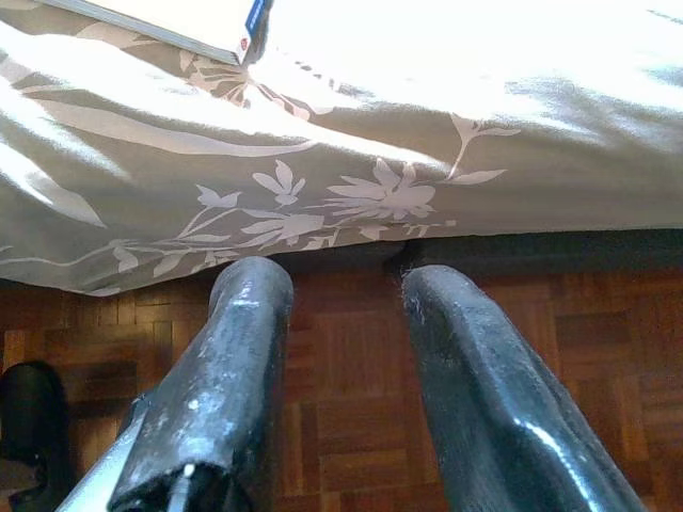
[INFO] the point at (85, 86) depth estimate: 20.0 centimetres
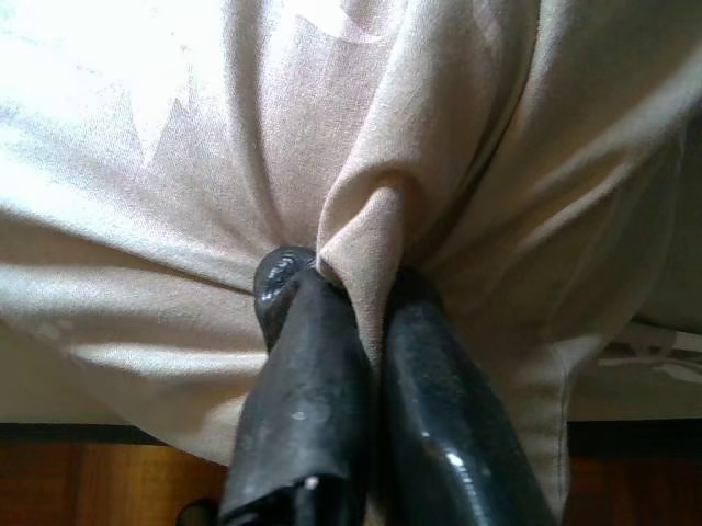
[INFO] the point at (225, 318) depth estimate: 10.9 centimetres
